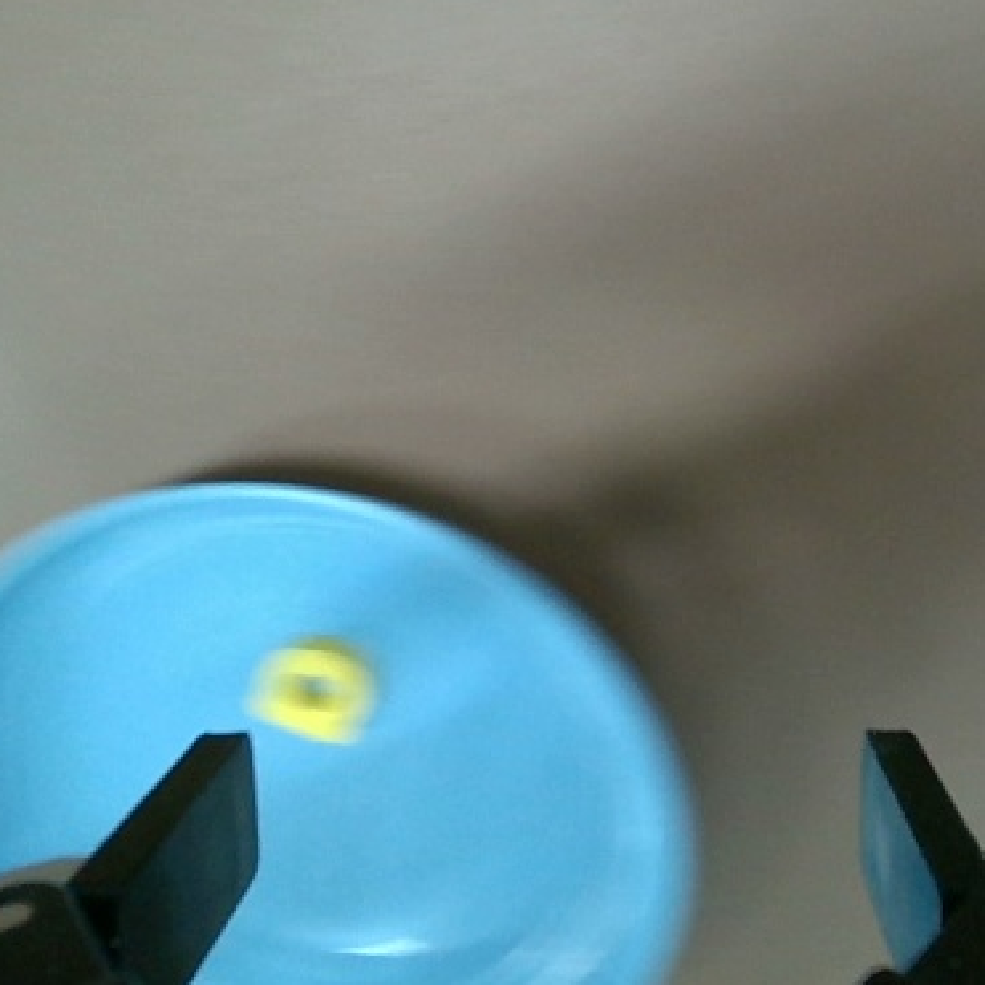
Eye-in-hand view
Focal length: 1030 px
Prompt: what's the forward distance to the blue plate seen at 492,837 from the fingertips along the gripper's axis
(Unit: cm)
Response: 10.6

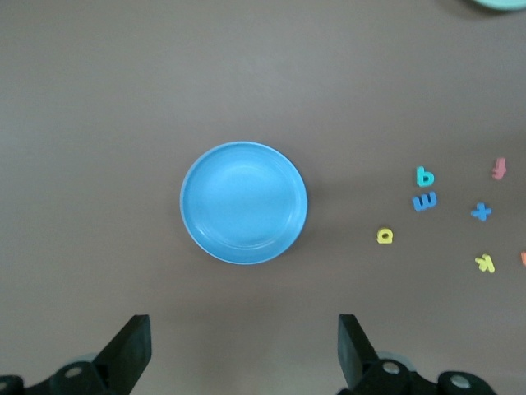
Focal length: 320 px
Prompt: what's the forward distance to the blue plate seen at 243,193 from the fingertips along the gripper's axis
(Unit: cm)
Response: 35.4

